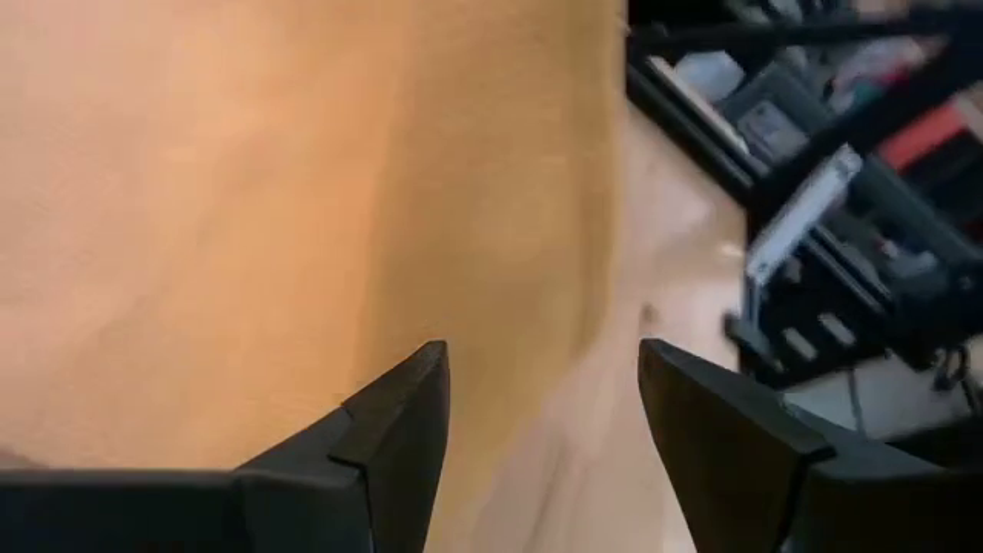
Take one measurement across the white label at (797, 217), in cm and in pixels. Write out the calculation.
Physical size ≈ 15.0 cm
Endpoints: (748, 275), (855, 152)
Size in pixels = √((855 − 748)² + (275 − 152)²) = 163 px
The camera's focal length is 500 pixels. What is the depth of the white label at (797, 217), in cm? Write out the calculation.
Depth = focal length × physical size / size in pixels = 500 × 15.0 / 163 = 46.0 cm
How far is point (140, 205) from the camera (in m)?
0.19
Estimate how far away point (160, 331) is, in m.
0.17
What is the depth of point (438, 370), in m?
0.09
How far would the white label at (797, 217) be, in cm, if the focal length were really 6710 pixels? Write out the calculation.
Depth = focal length × physical size / size in pixels = 6710 × 15.0 / 163 = 617.5 cm
